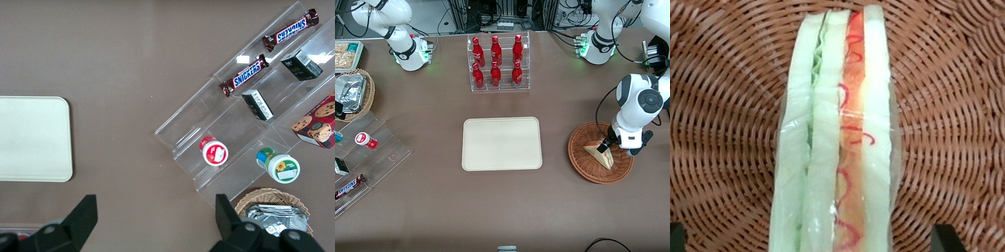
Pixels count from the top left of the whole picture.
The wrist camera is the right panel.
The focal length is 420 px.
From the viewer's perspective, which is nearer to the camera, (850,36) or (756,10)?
(850,36)

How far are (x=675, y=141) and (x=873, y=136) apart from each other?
15.3 centimetres

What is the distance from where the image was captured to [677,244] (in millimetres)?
146

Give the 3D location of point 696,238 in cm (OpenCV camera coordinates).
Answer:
(-9.2, 7.3, 27.8)

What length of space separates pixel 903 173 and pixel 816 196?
12.1cm

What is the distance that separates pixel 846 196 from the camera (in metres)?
0.162

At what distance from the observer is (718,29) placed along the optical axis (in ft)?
0.845

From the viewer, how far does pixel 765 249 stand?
0.286m

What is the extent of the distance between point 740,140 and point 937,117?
127mm

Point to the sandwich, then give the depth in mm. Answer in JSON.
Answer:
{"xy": [834, 171], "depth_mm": 165}

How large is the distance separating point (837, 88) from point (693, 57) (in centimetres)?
12.5

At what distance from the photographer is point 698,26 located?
25.5cm

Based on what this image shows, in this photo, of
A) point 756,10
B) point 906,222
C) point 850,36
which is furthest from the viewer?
point 906,222

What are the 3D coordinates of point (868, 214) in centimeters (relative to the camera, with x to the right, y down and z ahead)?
(1.2, 3.4, 16.2)

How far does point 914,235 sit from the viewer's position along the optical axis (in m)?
0.280

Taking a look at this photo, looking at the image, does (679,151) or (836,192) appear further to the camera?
(679,151)

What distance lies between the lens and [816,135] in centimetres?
17.1

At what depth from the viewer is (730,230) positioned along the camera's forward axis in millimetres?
279
